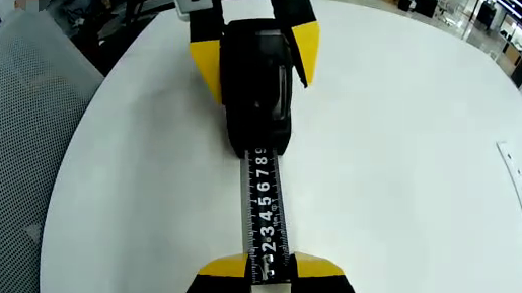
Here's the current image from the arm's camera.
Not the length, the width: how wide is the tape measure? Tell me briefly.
Side to side, the width of the tape measure is about 2.3 centimeters.
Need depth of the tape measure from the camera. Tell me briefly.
The tape measure appears at a camera distance of 11.8 centimeters.
